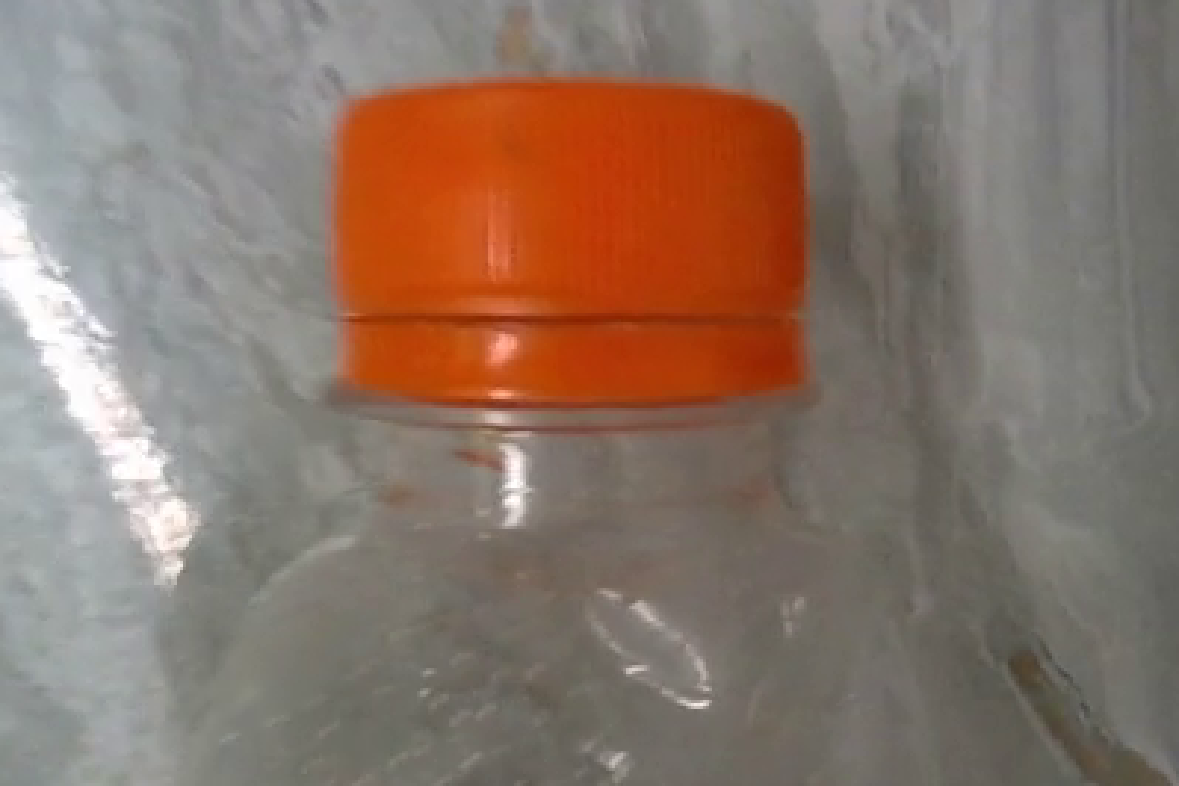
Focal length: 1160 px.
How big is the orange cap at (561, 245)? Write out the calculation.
Physical size ≈ 3.0 cm
Endpoints: (332, 245), (805, 245)
Size in pixels = 805 - 332 = 473 px
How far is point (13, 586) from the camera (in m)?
0.11
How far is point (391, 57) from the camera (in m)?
0.10
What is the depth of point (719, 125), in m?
0.07
